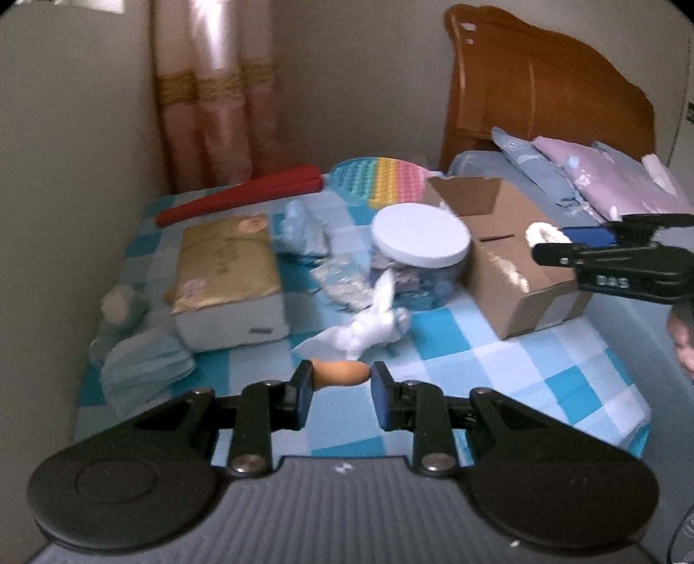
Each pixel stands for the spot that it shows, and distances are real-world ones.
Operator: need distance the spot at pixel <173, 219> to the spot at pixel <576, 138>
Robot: Approximately 160.0 cm
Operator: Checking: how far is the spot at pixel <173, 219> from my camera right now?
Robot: Approximately 43.1 cm
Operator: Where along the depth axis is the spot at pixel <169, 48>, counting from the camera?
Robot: Approximately 41.6 cm
